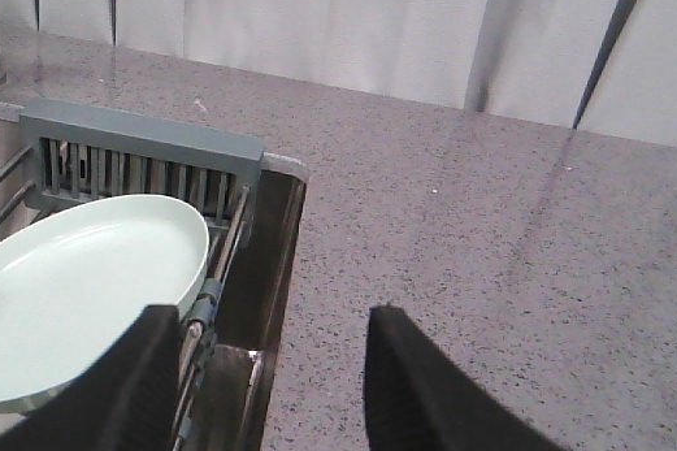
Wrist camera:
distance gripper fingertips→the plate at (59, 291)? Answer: 13.2 inches
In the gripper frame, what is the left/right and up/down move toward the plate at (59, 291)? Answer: left: 5.5 inches, then down: 5.6 inches
